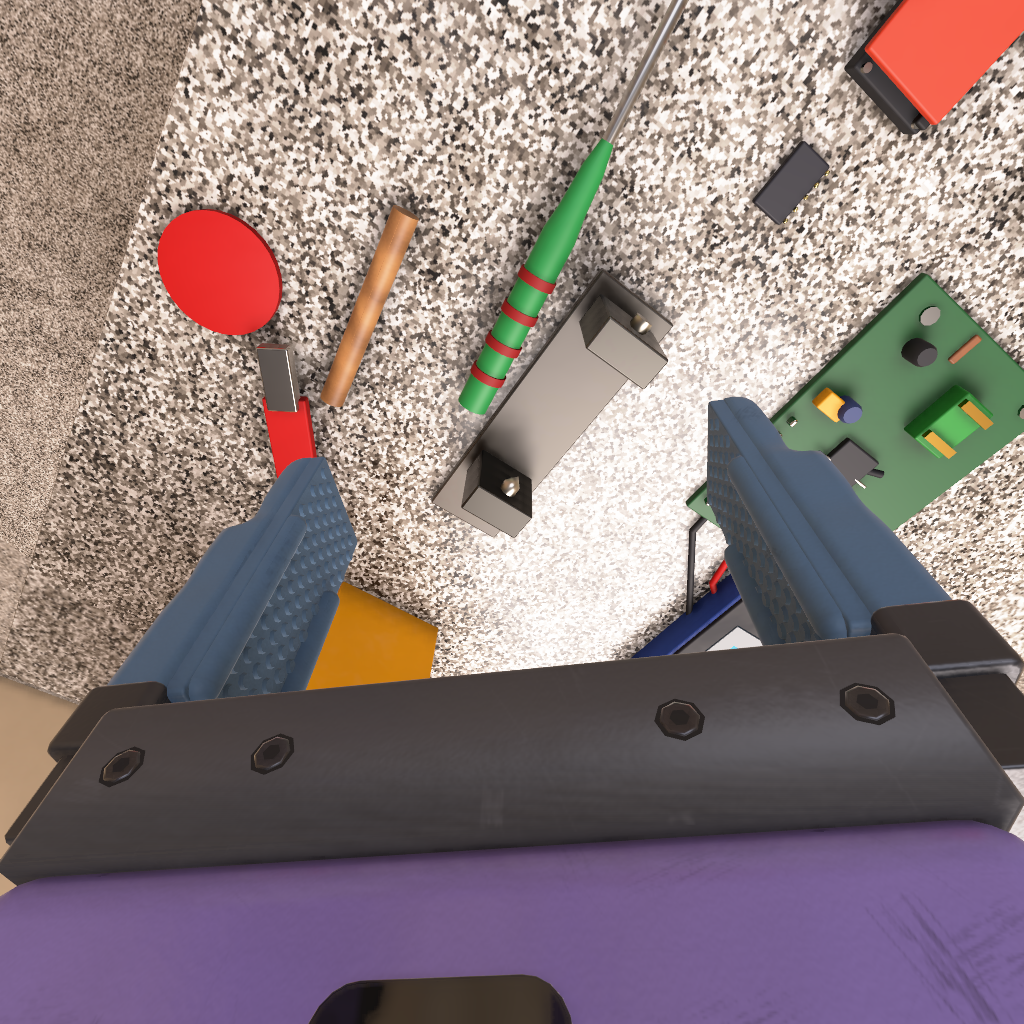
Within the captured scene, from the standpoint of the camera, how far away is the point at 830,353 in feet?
1.749

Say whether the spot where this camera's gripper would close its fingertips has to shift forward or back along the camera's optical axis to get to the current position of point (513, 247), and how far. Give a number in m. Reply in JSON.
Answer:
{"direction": "forward", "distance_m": 0.336}

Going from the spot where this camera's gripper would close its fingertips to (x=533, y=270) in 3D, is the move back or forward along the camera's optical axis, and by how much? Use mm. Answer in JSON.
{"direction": "forward", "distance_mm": 311}

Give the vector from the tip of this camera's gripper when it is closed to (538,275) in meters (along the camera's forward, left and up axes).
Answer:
(0.311, -0.019, 0.177)

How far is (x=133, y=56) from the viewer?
1003mm

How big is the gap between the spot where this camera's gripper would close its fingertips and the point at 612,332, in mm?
326

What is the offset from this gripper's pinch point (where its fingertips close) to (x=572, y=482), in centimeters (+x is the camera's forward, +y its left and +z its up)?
(46.0, -6.1, 2.1)

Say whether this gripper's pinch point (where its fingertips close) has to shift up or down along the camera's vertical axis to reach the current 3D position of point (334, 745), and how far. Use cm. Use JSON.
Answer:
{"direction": "down", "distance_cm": 3.4}

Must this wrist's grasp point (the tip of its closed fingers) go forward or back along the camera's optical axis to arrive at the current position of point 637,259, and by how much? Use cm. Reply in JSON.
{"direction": "forward", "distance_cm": 33.9}

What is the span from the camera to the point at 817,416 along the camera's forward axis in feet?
1.825

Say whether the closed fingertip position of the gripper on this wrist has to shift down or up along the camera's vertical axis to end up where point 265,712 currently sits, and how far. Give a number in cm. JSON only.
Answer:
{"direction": "down", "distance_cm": 3.2}

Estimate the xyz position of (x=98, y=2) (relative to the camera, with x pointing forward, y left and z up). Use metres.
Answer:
(0.964, 0.674, 0.831)

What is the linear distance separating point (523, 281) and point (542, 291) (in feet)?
0.056

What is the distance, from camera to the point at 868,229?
477mm

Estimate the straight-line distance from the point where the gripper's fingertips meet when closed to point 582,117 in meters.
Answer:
0.406

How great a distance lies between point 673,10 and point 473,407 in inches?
12.04

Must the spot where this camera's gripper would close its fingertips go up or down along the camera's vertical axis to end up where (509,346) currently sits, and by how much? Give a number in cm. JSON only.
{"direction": "up", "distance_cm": 13.0}

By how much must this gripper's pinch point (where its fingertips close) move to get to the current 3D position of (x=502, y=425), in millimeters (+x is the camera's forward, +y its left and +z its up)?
(412, 11, 74)

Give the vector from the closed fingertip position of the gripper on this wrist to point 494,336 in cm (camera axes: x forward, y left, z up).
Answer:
(34.4, 1.6, 13.8)

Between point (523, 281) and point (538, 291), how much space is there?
14mm
